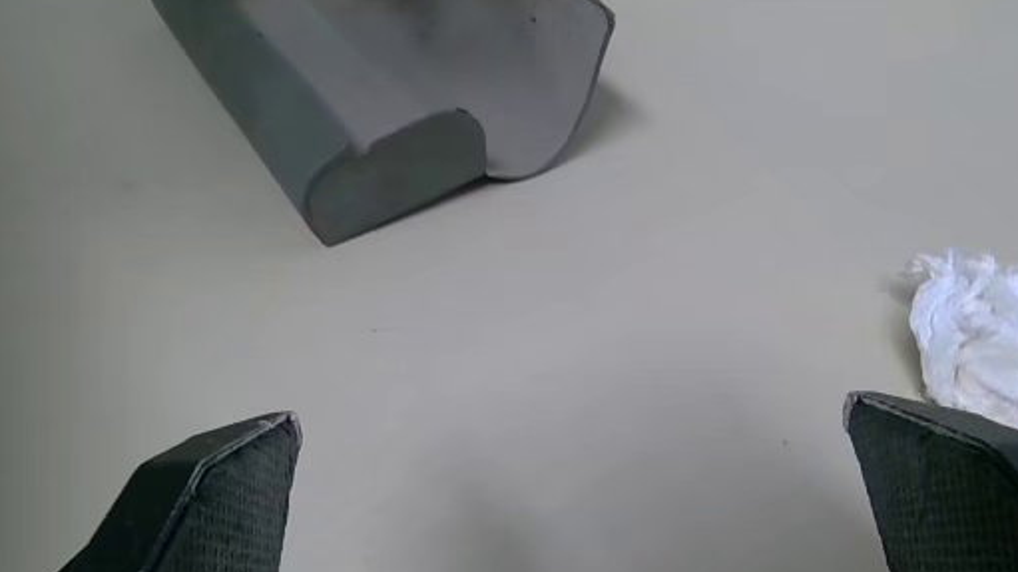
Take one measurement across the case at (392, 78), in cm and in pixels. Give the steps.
True size ~ 13.5 cm
Endpoints: (204, 78), (596, 78)
Apparent size = 596 - 204 = 392 px
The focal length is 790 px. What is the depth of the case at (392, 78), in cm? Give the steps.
Distance from the camera = focal length * true size / apparent size = 790 * 13.5 / 392 = 27.2 cm
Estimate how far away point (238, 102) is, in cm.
25.4
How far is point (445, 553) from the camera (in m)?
0.173
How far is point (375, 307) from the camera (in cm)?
22.3
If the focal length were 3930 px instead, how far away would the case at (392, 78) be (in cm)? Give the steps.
Distance from the camera = focal length * true size / apparent size = 3930 * 13.5 / 392 = 135.3 cm
